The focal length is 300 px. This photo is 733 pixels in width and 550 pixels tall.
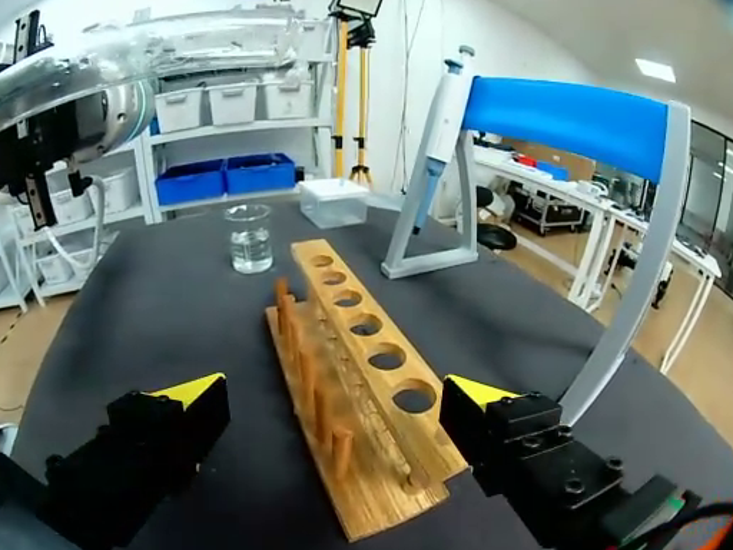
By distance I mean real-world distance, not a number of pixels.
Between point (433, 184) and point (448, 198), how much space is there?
279.1cm

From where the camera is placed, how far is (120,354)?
0.766ft

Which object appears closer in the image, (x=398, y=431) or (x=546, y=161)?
(x=398, y=431)

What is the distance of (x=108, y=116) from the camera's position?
152mm

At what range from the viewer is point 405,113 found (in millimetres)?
2366

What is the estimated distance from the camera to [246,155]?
201.2 centimetres

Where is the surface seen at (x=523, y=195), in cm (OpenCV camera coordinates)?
(169.3, -83.3, 284.7)

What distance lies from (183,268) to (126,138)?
237 millimetres

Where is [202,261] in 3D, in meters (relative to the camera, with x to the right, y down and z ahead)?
(-0.256, -0.021, 0.424)

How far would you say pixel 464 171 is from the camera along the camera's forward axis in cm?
38.5

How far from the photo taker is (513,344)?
0.295 m

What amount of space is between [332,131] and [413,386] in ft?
5.842

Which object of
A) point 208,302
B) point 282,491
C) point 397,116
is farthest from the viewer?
point 397,116

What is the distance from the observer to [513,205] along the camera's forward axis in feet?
9.339

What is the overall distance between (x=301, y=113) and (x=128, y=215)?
122.6cm

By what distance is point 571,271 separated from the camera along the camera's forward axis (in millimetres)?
1819

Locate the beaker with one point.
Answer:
[248, 237]

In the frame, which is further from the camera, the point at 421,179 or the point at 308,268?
the point at 421,179
